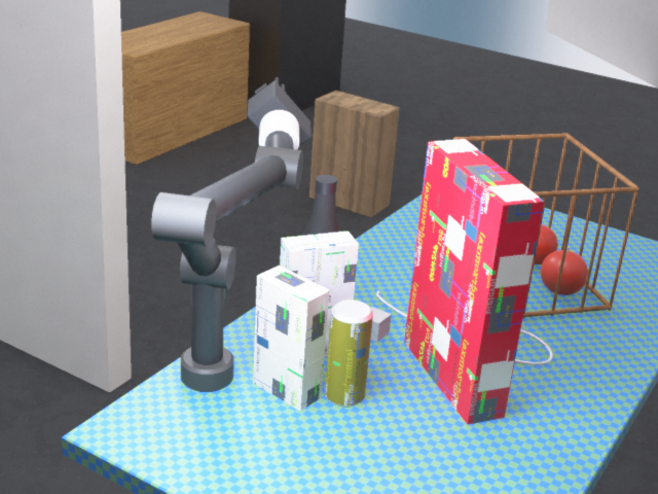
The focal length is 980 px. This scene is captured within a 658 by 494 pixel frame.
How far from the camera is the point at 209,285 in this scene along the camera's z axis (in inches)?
47.75

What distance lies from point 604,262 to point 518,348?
0.352m

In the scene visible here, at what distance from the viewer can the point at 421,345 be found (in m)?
1.355

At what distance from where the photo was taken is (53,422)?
253.8 centimetres

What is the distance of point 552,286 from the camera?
1.545 meters

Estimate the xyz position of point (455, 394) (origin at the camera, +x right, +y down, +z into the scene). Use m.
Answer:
(0.165, 0.192, 1.268)

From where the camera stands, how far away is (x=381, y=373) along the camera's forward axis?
52.70 inches

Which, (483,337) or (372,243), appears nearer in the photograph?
(483,337)

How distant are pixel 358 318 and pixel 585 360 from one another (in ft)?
1.293

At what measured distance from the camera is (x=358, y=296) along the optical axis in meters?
1.520

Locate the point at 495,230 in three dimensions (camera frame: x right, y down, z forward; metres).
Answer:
(0.192, -0.020, 1.128)

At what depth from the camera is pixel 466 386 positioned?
48.72 inches

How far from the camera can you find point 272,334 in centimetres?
123.8

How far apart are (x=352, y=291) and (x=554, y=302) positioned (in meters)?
0.359

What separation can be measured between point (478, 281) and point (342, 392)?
229 mm

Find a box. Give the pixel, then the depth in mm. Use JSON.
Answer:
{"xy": [290, 337], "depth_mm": 1217}

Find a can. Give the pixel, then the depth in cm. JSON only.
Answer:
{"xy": [349, 353], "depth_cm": 122.2}

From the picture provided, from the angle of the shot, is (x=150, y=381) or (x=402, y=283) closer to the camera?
(x=150, y=381)

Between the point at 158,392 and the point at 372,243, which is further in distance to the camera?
the point at 372,243
